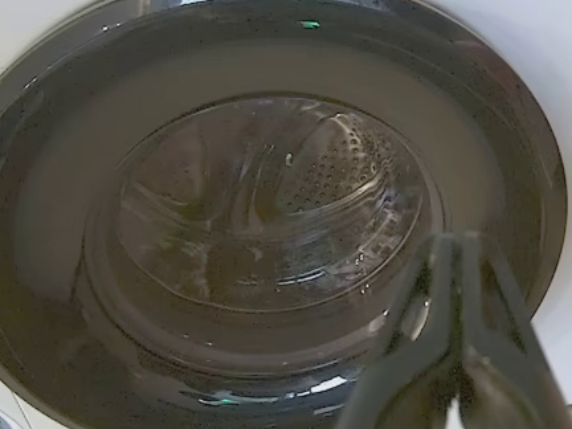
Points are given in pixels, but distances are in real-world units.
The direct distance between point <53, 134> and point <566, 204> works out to 405 mm.
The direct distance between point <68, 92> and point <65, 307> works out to 206 mm.
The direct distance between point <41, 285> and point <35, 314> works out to 26 mm.
